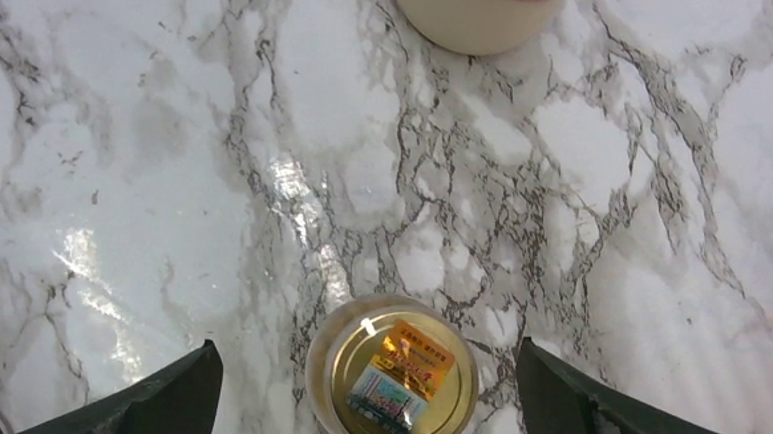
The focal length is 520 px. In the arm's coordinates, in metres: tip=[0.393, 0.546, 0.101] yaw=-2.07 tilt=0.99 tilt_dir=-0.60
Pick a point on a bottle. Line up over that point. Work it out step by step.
Bottle: at (474, 12)
Where the gripper would land: (367, 359)
Error right in the picture: about 0.046 m
Error up in the picture: about 0.135 m
Picture right, in the arm's axes = (cos(yaw), sin(yaw)) = (cos(-2.07), sin(-2.07)) = (-0.479, -0.878)
Picture up, in the arm's axes = (-sin(yaw), cos(yaw)) = (0.878, -0.479)
Move = error right * picture right + error up * picture up = 0.046 * (-0.479, -0.878) + 0.135 * (0.878, -0.479) = (0.096, -0.105) m
Goal = tip + move = (0.393, 0.546) + (0.096, -0.105) = (0.489, 0.441) m
Distance to move = sqrt(0.096^2 + (-0.105)^2) = 0.142 m
Lined up before the move (within 0.02 m)? 0.142 >= 0.02, so no
